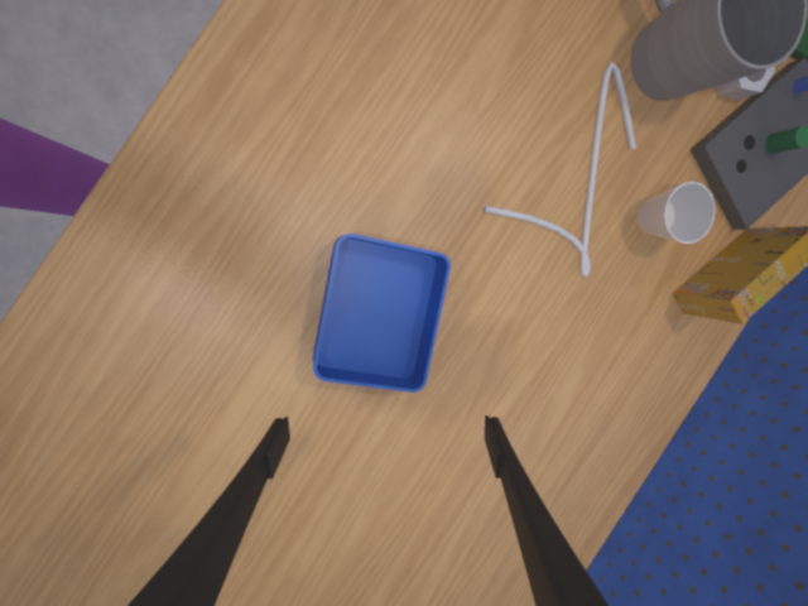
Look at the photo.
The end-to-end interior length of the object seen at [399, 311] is 10 cm.
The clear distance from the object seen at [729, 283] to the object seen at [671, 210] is 5 cm.
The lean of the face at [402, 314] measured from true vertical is 90 deg.
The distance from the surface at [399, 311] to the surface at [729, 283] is 28 cm.
